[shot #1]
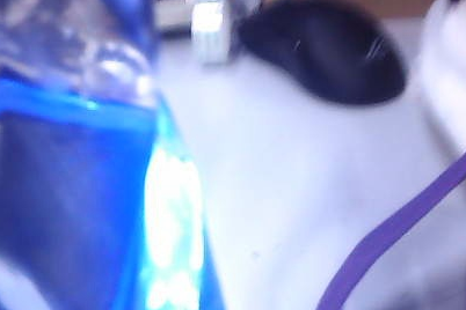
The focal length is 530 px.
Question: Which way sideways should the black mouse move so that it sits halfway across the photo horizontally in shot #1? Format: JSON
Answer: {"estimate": "left"}

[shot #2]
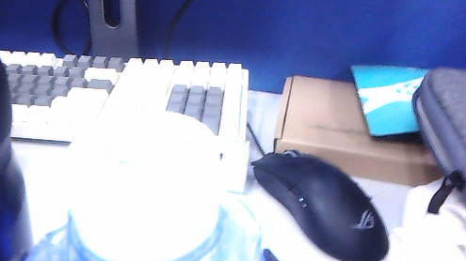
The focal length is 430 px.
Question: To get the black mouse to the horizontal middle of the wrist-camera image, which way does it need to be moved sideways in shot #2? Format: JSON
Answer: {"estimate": "left"}

